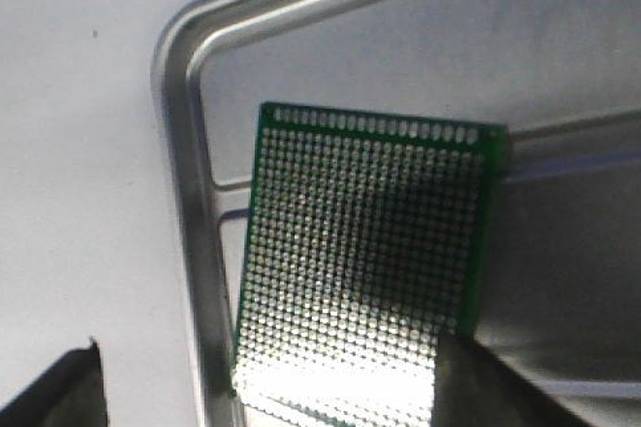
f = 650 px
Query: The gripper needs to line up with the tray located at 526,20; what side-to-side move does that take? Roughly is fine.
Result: right: 5 cm
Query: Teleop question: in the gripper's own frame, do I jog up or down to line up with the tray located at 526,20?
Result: up
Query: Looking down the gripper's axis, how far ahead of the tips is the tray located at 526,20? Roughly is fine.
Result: 4 cm
